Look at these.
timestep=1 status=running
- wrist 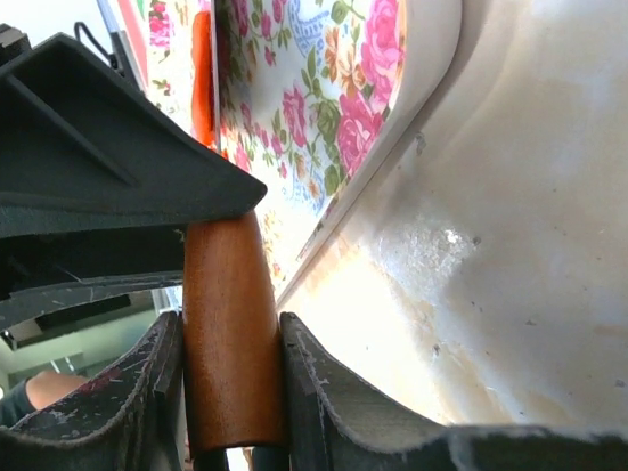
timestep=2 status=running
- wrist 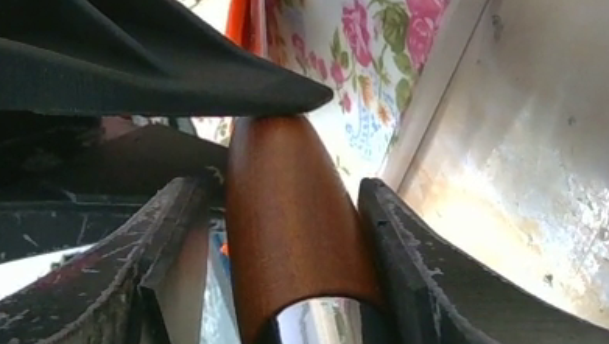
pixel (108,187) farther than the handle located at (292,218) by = 41 millimetres
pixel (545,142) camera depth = 133 millimetres
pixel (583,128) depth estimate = 122 millimetres
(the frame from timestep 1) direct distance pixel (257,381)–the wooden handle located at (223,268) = 32 millimetres
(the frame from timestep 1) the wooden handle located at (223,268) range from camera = 128 millimetres
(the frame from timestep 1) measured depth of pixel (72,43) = 144 millimetres
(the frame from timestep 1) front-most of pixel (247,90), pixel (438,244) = pixel (438,244)
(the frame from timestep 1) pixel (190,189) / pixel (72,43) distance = 60 millimetres
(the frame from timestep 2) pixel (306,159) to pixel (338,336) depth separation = 39 millimetres
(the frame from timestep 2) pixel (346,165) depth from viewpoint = 232 millimetres
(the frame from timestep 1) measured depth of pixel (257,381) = 110 millimetres
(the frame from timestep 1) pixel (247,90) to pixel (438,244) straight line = 118 millimetres
